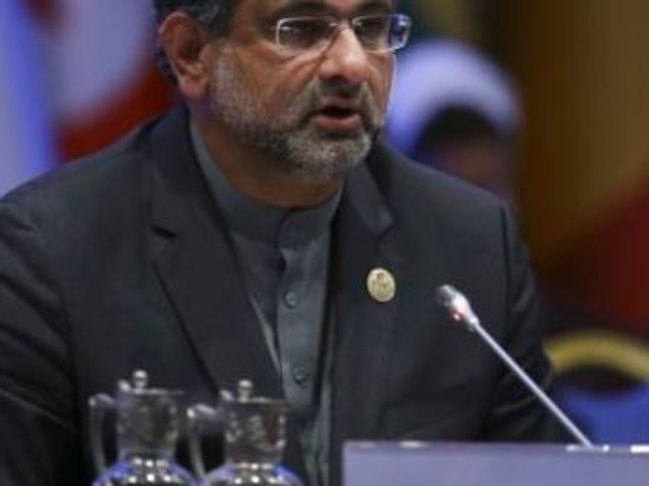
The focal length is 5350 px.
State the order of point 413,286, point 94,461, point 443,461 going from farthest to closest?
point 413,286
point 94,461
point 443,461

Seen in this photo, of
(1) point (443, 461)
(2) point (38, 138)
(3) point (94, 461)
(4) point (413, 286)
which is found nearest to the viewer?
(1) point (443, 461)

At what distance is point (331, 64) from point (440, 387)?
46 cm

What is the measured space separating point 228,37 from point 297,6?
22 centimetres

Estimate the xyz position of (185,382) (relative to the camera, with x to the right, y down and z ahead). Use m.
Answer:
(-0.18, 0.18, 6.77)

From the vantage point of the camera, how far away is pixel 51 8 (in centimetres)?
1238

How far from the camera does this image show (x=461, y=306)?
627 cm

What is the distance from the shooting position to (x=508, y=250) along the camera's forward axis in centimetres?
746

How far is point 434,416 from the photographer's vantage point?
6.97 metres

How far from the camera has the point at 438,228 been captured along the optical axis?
7378mm

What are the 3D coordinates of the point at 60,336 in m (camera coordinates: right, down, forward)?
(-0.33, 0.12, 6.73)

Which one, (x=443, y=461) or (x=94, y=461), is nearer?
(x=443, y=461)

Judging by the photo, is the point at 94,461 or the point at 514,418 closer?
the point at 94,461

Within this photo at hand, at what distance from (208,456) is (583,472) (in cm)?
152

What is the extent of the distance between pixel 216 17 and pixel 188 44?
20 centimetres

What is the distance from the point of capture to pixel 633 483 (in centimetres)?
506

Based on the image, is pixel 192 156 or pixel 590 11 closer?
pixel 192 156

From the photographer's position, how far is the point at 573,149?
13.5 m

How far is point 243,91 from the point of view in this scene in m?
7.07

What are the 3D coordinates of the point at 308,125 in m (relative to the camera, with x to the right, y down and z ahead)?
(-0.02, -0.15, 6.97)

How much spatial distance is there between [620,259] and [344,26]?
6.79 meters

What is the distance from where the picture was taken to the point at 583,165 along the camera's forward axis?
44.4 ft

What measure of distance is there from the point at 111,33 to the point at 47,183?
5.30 metres
